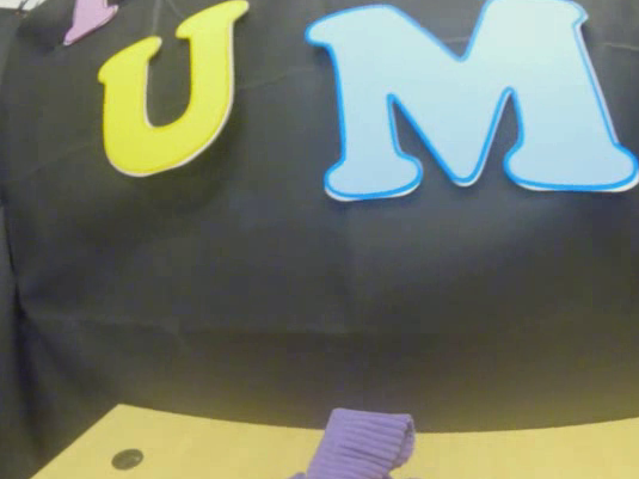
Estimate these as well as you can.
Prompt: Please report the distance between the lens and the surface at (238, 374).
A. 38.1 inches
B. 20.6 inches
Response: B

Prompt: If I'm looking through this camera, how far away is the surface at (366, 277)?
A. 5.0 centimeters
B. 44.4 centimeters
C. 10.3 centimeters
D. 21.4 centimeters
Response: B

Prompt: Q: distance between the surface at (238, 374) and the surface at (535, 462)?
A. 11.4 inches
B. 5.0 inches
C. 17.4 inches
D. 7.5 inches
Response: C

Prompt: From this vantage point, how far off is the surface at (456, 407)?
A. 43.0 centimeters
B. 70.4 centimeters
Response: A

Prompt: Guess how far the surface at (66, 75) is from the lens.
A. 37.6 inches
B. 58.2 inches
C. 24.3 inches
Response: C

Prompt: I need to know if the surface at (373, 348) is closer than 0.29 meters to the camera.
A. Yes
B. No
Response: B

